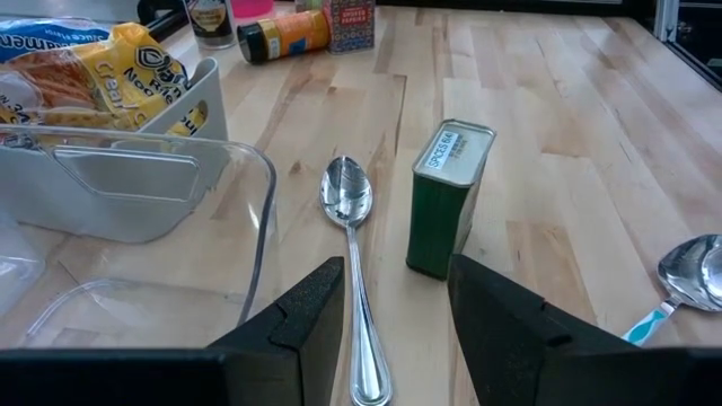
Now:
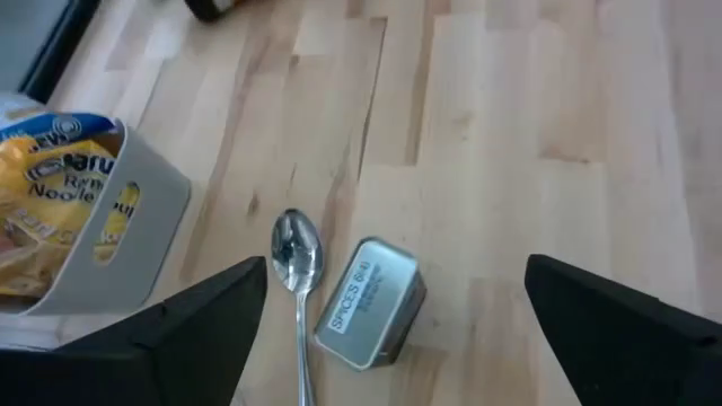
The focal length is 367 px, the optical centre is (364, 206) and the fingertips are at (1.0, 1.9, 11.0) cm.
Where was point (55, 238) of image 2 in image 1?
[133, 114]
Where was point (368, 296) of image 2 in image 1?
[457, 149]
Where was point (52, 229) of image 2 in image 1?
[133, 105]
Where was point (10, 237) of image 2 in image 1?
[92, 98]
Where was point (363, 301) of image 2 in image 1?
[454, 152]
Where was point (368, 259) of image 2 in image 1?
[450, 131]
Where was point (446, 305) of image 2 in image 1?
[488, 240]
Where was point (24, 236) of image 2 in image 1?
[103, 103]
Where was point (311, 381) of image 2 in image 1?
[367, 304]
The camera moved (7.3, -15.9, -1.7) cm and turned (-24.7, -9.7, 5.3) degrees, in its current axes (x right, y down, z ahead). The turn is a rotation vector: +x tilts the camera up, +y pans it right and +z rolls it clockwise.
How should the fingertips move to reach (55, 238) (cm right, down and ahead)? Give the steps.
Same point in image 1: (133, 114)
Lens distortion: small
Corrected for the turn = (133, 114) rotated by (24.7, 9.7, -5.3) degrees = (159, -43)
Parallax in y = -43 - 238 = -281 px
Pixels from centre = -43 - 206 = -249 px
Depth = (focal length · move down - pixels from centre · move ahead) / parallax = (367 · (-15.9) - (-249) · (-1.7)) / (-281) = (-5835.3 - 423.3) / (-281) = -6258.6 / (-281) = 22.3 cm
Right of the camera ≈ -19.0 cm
Down from the camera ≈ 2.0 cm
From the fingertips = (right, down, depth) - fingertips = (-19.0, 2.0, 22.3) - (1.0, 1.9, 11.0) = (-20.0, 0.1, 11.3) cm
Is that point where the fingertips would close? no
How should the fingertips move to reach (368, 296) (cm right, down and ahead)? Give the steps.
Same point in image 1: (457, 149)
Lens distortion: small
Corrected for the turn = (457, 149) rotated by (24.7, 9.7, -5.3) degrees = (538, -64)
Parallax in y = -64 - 296 = -360 px
Pixels from centre = -64 - 206 = -270 px
Depth = (focal length · move down - pixels from centre · move ahead) / parallax = (367 · (-15.9) - (-270) · (-1.7)) / (-360) = (-5835.3 - 459) / (-360) = -6294.3 / (-360) = 17.5 cm
Right of the camera = (x - centre x) · depth / focal length = (368 - 364) · 17.5 / 367 = 0.2 cm
Down from the camera = (y - centre y) · depth / focal length = (296 - 206) · 17.5 / 367 = 4.3 cm
From the fingertips = (right, down, depth) - fingertips = (0.2, 4.3, 17.5) - (1.0, 1.9, 11.0) = (-0.8, 2.4, 6.5) cm
Is that point where the fingertips would close? no
